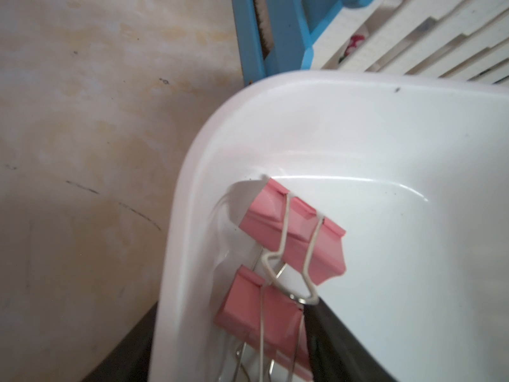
fingertips to the white plastic storage box seen at (391, 132) (cm; count right and up and forward as positive) = 8.3, 6.1, 5.3
